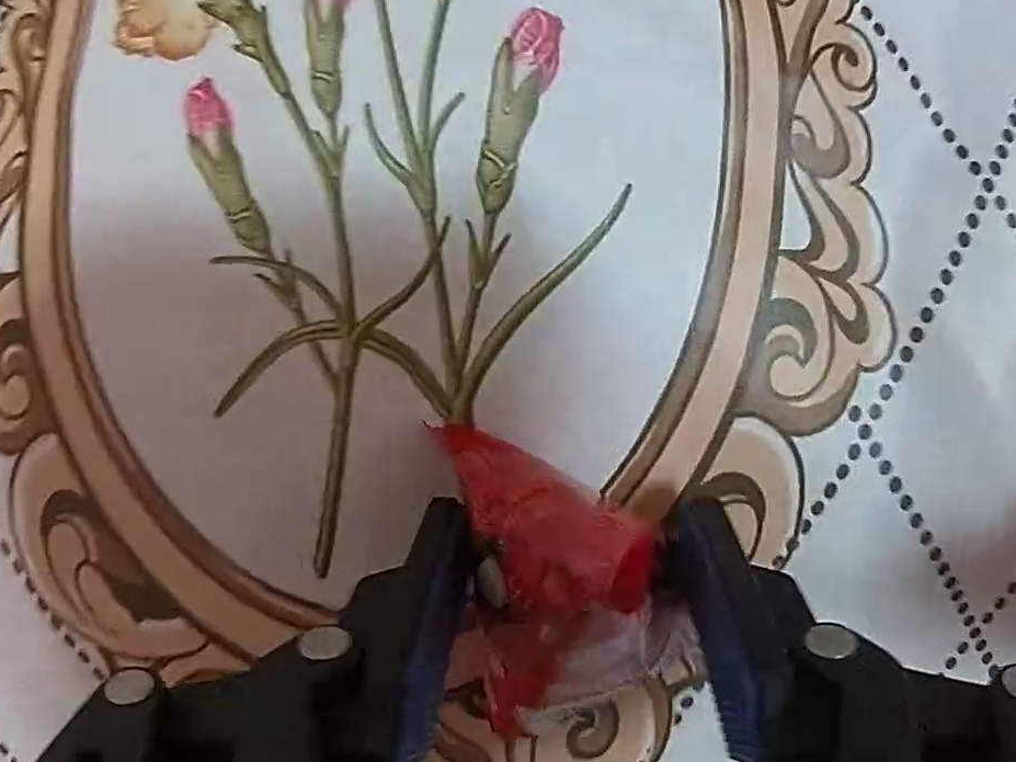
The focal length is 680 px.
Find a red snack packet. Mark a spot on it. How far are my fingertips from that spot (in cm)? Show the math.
Where the fingertips would meet: at (567, 513), depth: about 13.1 cm
Red snack packet: at (568, 635), depth: about 9.6 cm
Forward = object depth - fingertip depth = 9.6 - 13.1 = -3.5 cm
Right of the fingertips: about 0.0 cm
Down from the fingertips: about 1.1 cm
Distance = sqrt(forward^2 + right^2 + down^2) = sqrt((-3.5)^2 + 0.0^2 + 1.1^2) = 3.7 cm
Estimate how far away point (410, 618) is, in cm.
7.9
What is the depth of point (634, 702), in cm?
11.1
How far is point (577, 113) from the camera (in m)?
0.11
